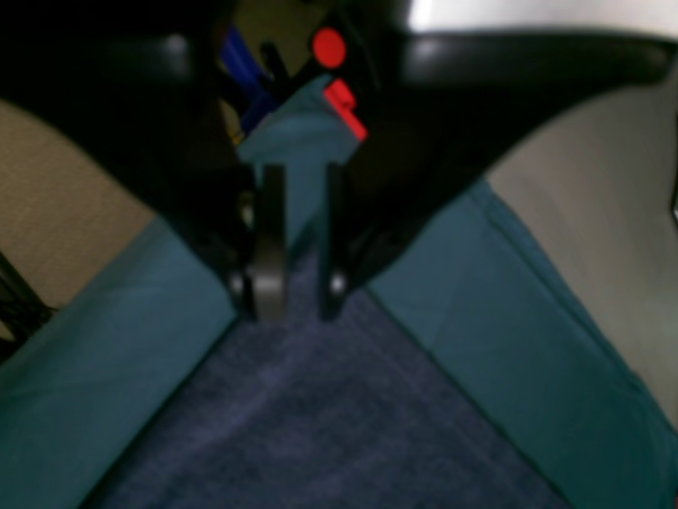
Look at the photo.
What's the range from the camera to the spot @ [342, 99], in inches? Digits only.
=> 9.9
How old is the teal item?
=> Can't tell from the photo
Give me the difference in range between the point at [573, 371] and the point at [438, 301], the first being farther. (Unit: inches) Digits only.
=> 3.5
depth of the point at [601, 304]
(Unit: inches) Digits only.
=> 17.4
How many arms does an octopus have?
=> An octopus has eight arms.
What's the length of the vector from the point at [33, 201] to the spot @ [342, 99], in inches? Digits only.
=> 31.0
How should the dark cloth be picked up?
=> Pinch a fold and lift gently
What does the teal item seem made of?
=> Fabric, by the look of it
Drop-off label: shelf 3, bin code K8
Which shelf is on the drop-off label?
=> The label says shelf 3.
